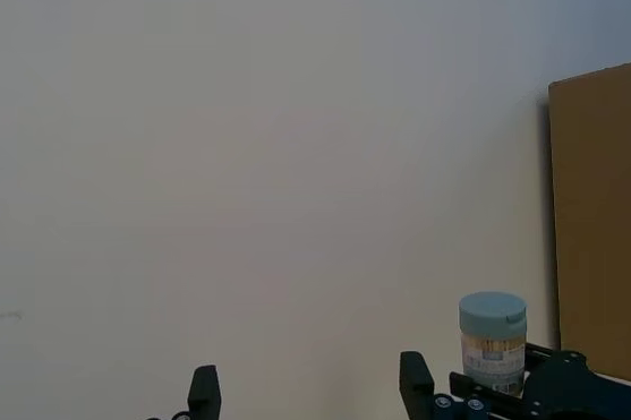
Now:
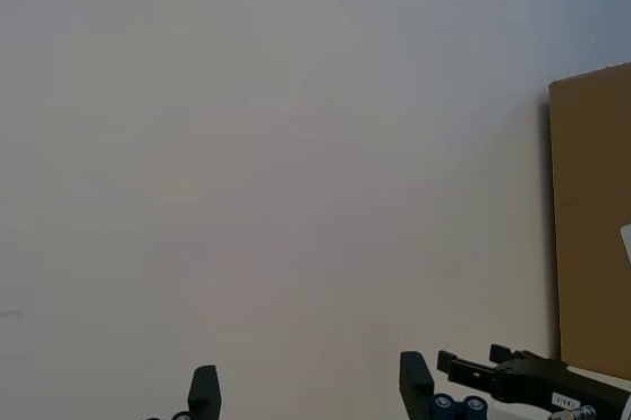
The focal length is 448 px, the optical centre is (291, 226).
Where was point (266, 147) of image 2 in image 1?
[265, 149]
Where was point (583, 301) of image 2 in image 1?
[583, 302]
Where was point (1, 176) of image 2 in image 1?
[0, 177]
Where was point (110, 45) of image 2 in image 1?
[109, 48]
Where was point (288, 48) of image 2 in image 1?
[286, 49]
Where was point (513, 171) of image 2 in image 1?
[513, 172]
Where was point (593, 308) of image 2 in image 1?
[592, 309]
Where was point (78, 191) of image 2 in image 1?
[77, 193]
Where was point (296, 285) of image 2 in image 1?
[294, 286]
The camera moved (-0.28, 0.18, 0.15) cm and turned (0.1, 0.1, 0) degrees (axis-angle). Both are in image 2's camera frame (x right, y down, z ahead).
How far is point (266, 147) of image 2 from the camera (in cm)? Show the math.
Match in image 1: (265, 149)
Lens distortion: small
Without the rotation = (265, 149) rotated by (-0.1, -0.1, 0) degrees = (264, 150)
Parallax in y = 150 - 147 = 3 px, too small to triangulate
Estimated depth ≈ 47.1 cm
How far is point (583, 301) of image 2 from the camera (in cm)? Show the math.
Match in image 1: (583, 302)
Lens distortion: small
Without the rotation = (583, 302) rotated by (-0.1, -0.1, 0) degrees = (582, 303)
Parallax in y = 303 - 301 = 2 px, too small to triangulate
Estimated depth ≈ 80.9 cm
